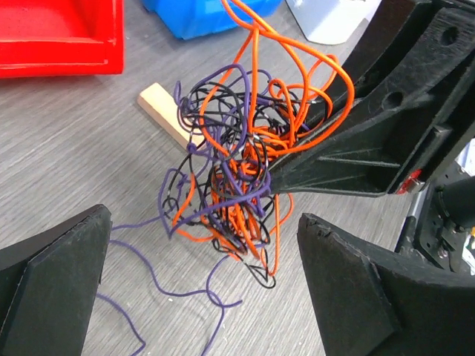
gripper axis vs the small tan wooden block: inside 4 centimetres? no
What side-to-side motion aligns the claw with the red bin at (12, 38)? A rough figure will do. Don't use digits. left: fourteen centimetres
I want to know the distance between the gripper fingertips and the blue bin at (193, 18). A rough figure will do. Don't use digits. twenty-four centimetres
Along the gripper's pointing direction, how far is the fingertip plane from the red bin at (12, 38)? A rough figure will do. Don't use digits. fourteen centimetres
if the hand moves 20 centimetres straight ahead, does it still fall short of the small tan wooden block no
